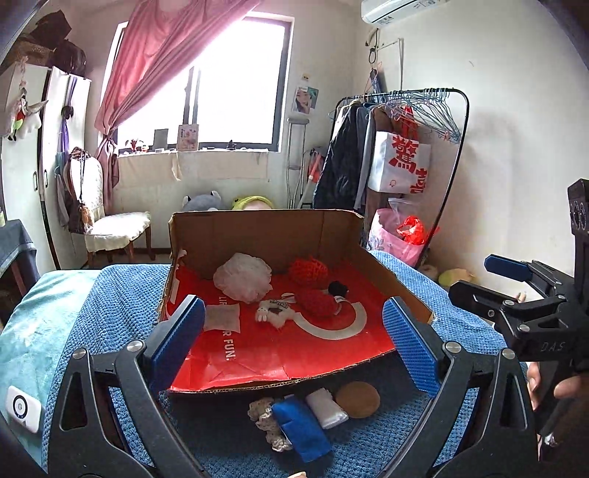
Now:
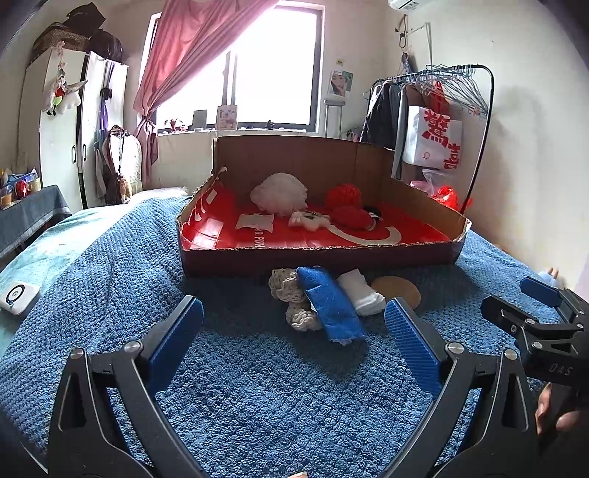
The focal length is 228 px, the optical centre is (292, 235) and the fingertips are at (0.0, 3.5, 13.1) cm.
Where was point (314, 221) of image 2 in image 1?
[280, 317]
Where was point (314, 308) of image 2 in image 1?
[289, 441]
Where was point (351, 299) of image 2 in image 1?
[318, 418]
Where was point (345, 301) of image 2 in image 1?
[314, 425]
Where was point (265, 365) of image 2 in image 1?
[258, 476]
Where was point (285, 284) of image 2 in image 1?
[262, 419]
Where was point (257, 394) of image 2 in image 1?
out of view
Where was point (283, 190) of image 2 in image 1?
[248, 280]
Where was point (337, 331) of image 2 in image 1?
[308, 456]
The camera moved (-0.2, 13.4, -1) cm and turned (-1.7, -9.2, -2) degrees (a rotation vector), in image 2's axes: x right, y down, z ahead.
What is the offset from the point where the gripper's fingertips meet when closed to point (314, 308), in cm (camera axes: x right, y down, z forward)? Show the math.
Same point in image 1: (289, 441)
Lens distortion: too large to triangulate
Estimated depth ≈ 16.2 cm
Right of the camera ≈ 1.6 cm
Down from the camera ≈ 5.5 cm
Offset = (right, down, depth) - fingertips = (1.6, 5.5, 16.2) - (0.0, 3.5, 13.1) = (1.6, 2.0, 3.1) cm
Is that point where the fingertips would close? no
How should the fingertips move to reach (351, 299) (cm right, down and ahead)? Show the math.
Same point in image 1: (318, 418)
Lens distortion: too large to triangulate
Estimated depth ≈ 19.3 cm
Right of the camera ≈ 5.2 cm
Down from the camera ≈ 5.8 cm
Offset = (right, down, depth) - fingertips = (5.2, 5.8, 19.3) - (0.0, 3.5, 13.1) = (5.2, 2.3, 6.2) cm
Is that point where the fingertips would close? no
